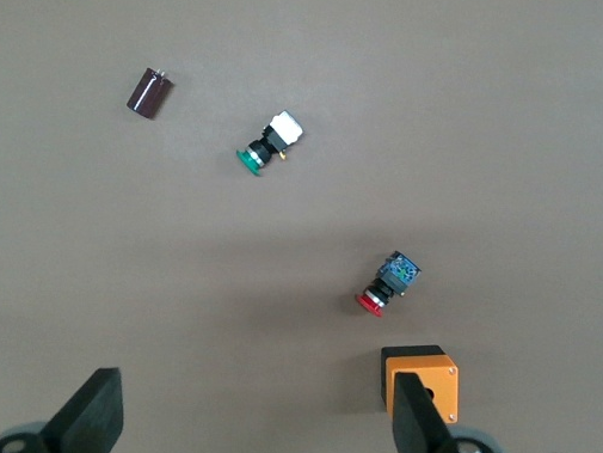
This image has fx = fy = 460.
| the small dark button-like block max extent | 2.1 inches |
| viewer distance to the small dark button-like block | 20.7 inches |
